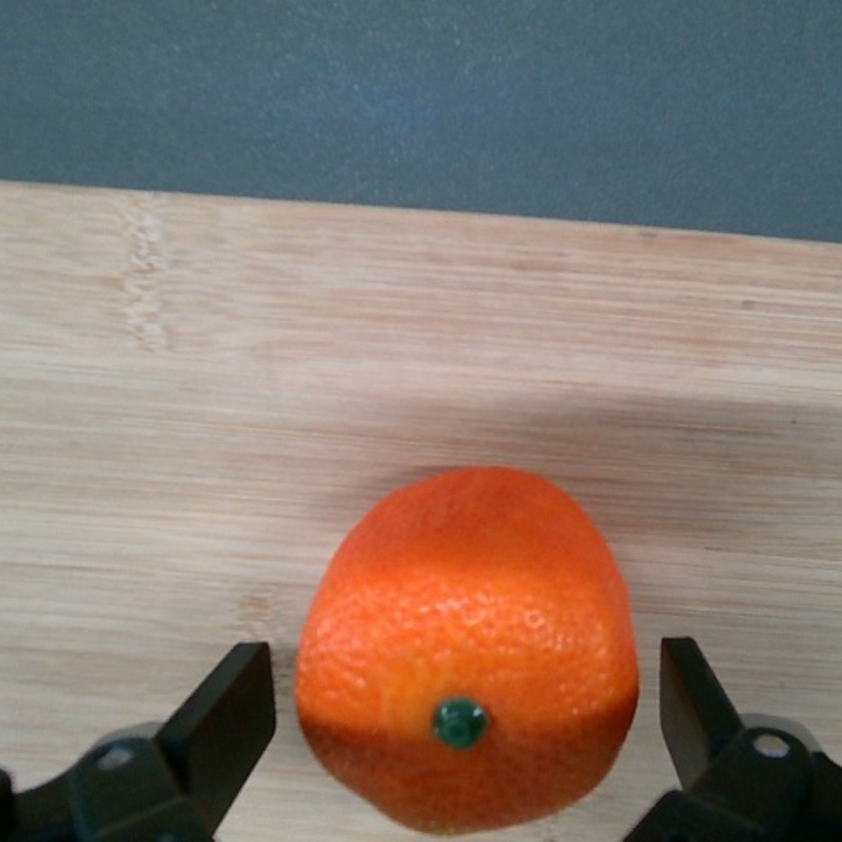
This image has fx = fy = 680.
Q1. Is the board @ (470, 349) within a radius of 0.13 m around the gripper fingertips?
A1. yes

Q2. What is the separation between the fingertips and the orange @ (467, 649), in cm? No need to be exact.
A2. approximately 6 cm

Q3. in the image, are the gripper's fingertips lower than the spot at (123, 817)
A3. no

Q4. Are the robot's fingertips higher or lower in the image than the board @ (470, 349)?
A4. lower

